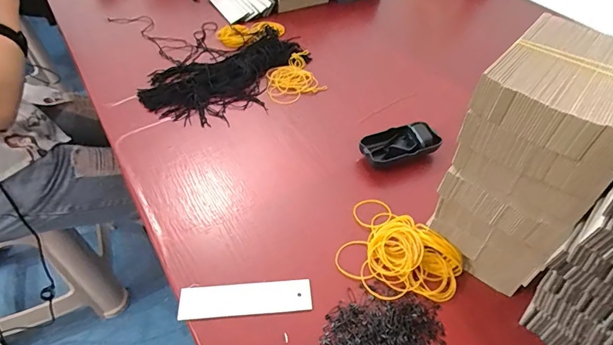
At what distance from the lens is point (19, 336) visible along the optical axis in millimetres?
1103

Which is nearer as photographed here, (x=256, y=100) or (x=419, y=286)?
(x=419, y=286)

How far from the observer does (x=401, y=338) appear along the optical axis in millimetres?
357

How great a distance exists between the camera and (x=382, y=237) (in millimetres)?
418

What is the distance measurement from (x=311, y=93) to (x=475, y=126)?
35.1cm

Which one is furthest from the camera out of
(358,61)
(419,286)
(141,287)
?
(141,287)

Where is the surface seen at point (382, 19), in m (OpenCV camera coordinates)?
(0.201, -0.403, 1.014)

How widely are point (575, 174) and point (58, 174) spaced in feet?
2.753

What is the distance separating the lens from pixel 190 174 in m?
0.488

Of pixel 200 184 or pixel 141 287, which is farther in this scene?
pixel 141 287

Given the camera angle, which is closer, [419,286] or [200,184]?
[419,286]

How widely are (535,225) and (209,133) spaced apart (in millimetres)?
413

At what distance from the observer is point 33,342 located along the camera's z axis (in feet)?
3.583

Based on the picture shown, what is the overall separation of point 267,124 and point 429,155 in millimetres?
229

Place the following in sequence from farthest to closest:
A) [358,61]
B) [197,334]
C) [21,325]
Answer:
[21,325]
[358,61]
[197,334]

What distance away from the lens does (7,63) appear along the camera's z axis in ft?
2.088

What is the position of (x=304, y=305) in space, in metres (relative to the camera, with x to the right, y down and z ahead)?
(-0.002, 0.130, 0.380)

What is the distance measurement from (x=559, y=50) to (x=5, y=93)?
745 mm

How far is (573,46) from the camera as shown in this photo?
0.297m

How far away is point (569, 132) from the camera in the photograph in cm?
25.2

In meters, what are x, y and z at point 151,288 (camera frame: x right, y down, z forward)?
(-0.470, 0.350, 1.188)

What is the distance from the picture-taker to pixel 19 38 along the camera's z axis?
0.649 meters

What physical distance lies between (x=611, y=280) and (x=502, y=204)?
8.9cm
